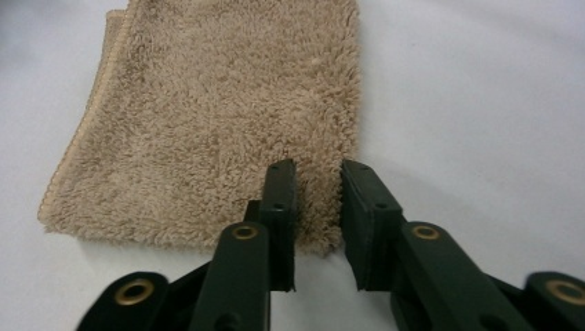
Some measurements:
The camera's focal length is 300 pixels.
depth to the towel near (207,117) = 12.5 cm
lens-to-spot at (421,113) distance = 12.3 cm
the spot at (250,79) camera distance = 12.9 cm
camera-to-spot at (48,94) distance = 18.7 cm
